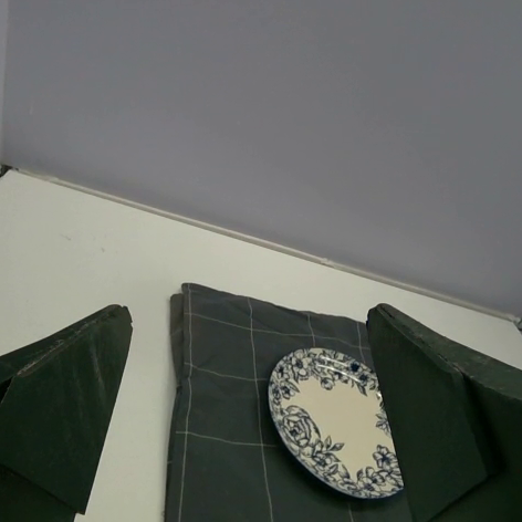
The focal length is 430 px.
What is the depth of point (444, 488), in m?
0.089
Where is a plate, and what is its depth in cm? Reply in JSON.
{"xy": [325, 403], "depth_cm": 57.9}
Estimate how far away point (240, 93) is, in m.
0.686
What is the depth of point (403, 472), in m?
0.116
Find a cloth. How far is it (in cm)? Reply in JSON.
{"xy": [232, 471], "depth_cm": 45.8}
